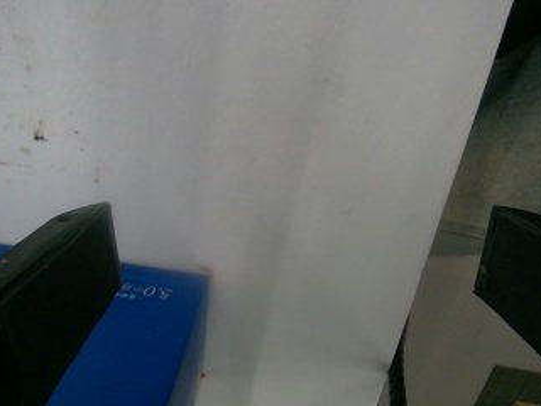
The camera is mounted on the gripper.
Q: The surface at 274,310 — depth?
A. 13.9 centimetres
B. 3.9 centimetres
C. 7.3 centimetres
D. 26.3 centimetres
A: D.
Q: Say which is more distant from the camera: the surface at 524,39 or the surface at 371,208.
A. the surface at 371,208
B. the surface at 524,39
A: B.
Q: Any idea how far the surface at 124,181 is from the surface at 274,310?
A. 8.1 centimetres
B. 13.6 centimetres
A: B.
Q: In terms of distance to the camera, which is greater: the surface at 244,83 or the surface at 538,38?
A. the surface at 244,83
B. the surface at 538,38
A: B.
